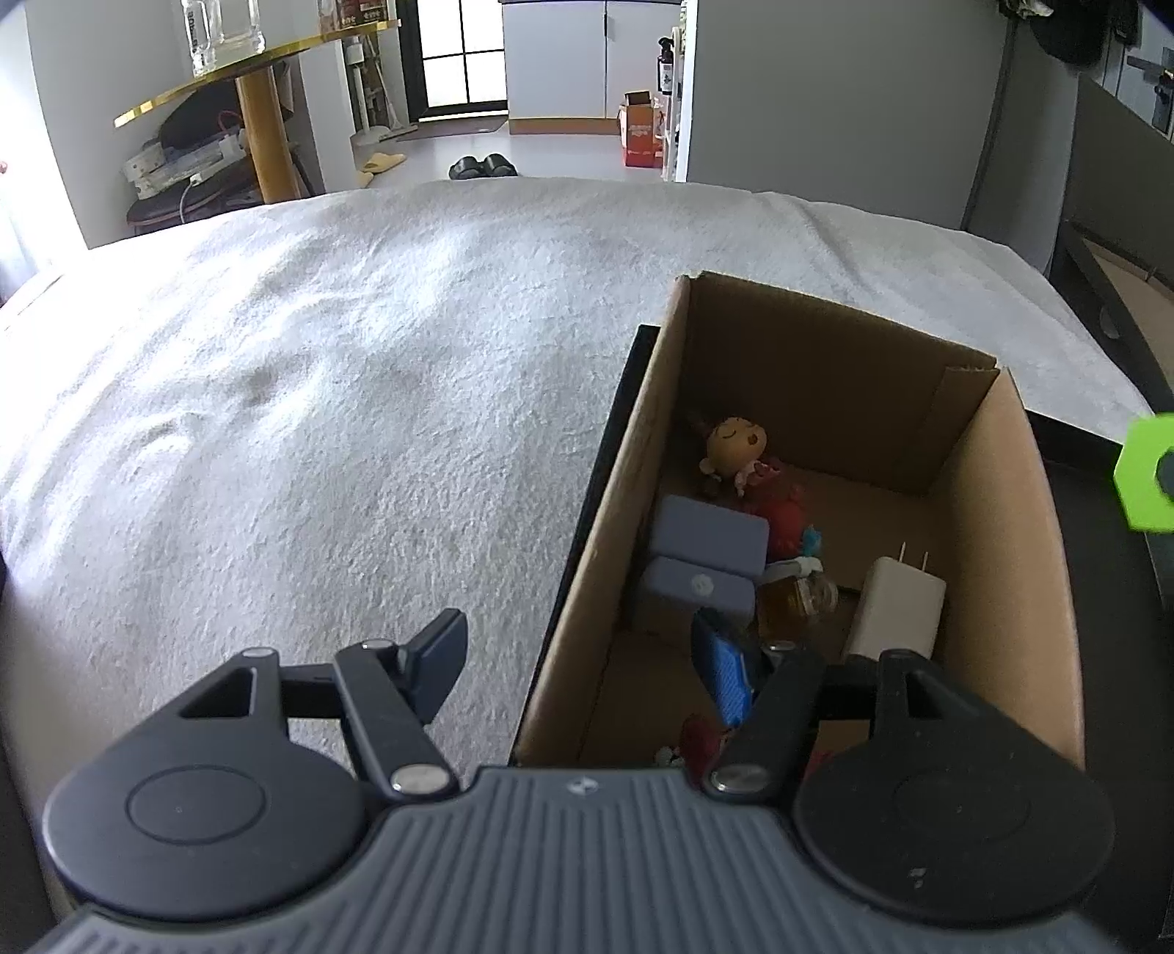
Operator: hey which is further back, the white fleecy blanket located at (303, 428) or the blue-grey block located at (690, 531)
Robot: the white fleecy blanket
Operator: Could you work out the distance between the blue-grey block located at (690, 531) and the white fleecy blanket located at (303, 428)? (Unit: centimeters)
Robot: 23.5 centimeters
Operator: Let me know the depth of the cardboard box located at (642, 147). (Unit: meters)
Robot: 1.784 meters
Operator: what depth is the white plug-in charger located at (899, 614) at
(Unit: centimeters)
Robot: 18.3 centimeters
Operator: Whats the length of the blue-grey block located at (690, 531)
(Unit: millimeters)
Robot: 41 millimeters
